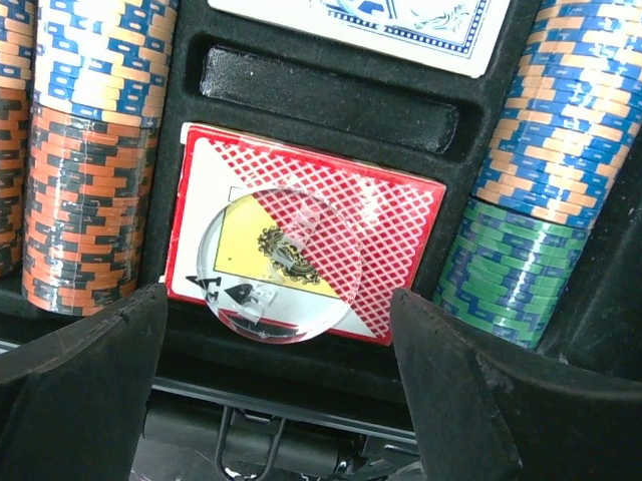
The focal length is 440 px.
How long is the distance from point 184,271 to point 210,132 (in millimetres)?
51

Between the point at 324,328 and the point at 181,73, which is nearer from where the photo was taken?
the point at 181,73

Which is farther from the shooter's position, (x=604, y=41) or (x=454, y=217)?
(x=454, y=217)

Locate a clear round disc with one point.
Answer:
(279, 266)

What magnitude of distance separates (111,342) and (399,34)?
123mm

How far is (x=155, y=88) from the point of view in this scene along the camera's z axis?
0.434ft

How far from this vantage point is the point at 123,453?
0.354 feet

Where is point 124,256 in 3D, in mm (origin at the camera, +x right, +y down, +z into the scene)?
(-68, 5, 145)

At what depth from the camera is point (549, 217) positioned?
13.8 centimetres

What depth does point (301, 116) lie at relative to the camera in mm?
161

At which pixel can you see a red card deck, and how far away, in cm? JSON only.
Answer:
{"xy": [387, 230], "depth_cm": 15.7}

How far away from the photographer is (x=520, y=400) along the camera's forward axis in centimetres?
7.2

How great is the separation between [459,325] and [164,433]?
5.69 inches

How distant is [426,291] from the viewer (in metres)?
0.168

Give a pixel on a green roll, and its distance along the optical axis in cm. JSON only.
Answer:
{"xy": [508, 281], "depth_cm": 14.5}

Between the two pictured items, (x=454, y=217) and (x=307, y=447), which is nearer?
(x=454, y=217)

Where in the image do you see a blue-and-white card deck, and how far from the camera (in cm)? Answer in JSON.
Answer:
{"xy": [367, 25], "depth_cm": 13.8}

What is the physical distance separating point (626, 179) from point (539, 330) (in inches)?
2.85

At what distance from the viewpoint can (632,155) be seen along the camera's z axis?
6.81 inches

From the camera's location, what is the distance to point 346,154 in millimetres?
156

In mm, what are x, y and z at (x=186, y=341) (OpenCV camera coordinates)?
(-49, 37, 153)
